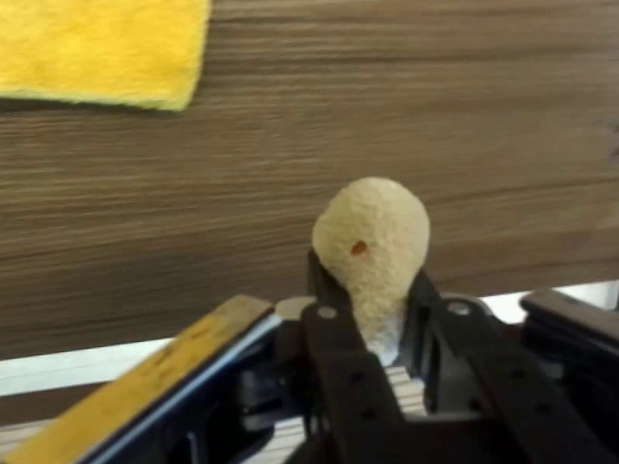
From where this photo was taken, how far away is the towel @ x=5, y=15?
Maybe 0.227 m.
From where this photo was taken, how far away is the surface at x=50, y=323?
Maybe 0.286 m.
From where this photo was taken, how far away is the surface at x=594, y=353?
Maybe 0.121 m.
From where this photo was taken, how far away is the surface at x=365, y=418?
Maybe 0.090 m.
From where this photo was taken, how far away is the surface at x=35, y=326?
Maybe 0.284 m.
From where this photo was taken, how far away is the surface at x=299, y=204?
Maybe 0.299 m.
